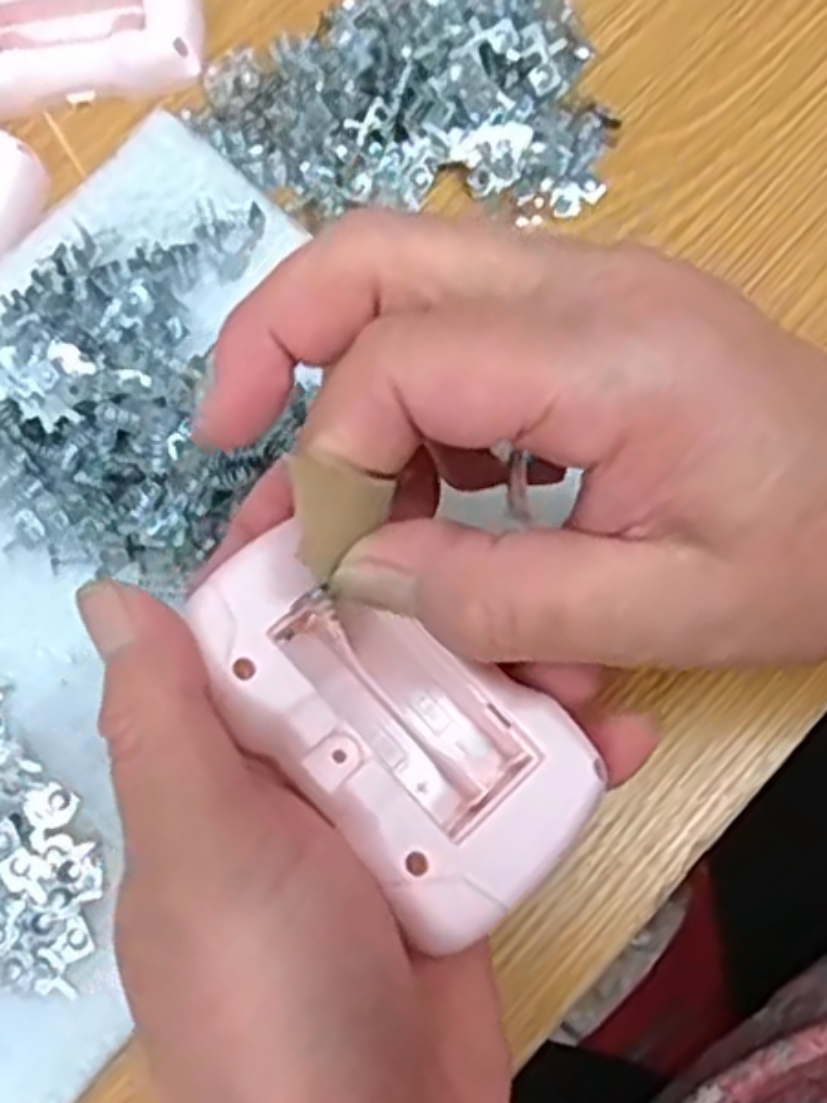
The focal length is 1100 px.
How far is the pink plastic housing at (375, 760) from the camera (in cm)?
21.4
